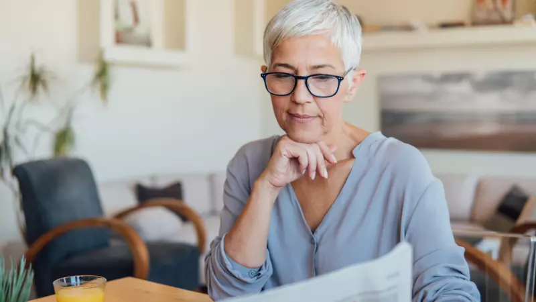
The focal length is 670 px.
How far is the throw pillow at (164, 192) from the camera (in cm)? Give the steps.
Edges: (136, 198), (182, 198)
Actual span ≈ 30.8 cm
Span in the image = 182 - 136 = 46 px
Depth = focal length * actual span / span in the image = 670 * 30.8 / 46 = 448.6 cm
